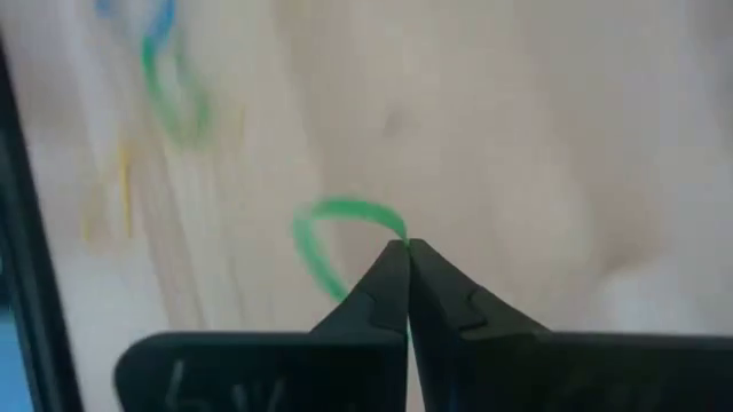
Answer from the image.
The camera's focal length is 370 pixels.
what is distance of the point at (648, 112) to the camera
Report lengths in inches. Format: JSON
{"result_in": 8.3}
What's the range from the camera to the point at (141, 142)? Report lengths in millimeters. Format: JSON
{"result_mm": 232}
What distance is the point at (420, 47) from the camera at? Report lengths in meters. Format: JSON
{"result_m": 0.222}
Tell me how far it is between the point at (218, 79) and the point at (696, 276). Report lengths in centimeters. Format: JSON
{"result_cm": 29.9}
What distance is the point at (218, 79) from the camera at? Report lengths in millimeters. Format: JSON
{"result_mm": 230}
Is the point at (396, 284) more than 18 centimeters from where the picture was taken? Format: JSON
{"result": false}
